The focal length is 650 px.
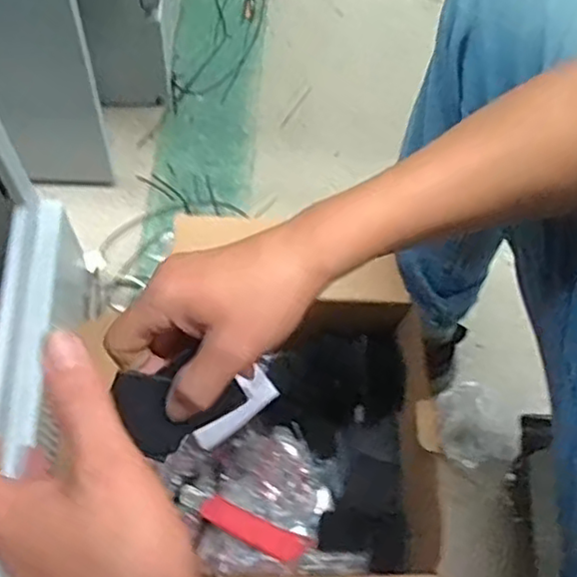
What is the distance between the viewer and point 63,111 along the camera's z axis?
800 mm

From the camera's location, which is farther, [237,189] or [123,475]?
[237,189]

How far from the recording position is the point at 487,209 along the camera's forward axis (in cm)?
37.9

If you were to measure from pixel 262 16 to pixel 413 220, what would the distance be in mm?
834

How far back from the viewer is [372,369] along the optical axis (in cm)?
74.9

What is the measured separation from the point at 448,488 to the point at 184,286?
1.812ft

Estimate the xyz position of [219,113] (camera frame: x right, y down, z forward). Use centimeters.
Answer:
(-10.8, -27.4, 100.5)

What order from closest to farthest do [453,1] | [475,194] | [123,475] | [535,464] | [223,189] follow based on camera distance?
[123,475] < [475,194] < [453,1] < [535,464] < [223,189]

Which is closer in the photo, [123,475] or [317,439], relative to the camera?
[123,475]

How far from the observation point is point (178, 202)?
3.052ft

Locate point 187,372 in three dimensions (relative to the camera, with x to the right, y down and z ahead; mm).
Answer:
(-57, 47, 371)

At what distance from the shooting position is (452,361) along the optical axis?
31.34 inches

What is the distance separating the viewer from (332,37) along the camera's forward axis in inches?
42.24

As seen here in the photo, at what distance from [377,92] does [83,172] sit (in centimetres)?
48.6

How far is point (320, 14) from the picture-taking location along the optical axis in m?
1.092

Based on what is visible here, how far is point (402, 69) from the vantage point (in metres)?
1.083

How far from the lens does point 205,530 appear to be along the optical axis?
0.703m

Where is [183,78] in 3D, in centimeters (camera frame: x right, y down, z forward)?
(-16.8, -33.5, 102.0)

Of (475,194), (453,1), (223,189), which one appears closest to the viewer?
(475,194)

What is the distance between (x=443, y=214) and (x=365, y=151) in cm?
65.9

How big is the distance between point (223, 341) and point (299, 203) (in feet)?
2.005

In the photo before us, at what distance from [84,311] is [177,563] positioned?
62.9 cm

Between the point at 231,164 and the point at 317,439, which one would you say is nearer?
the point at 317,439
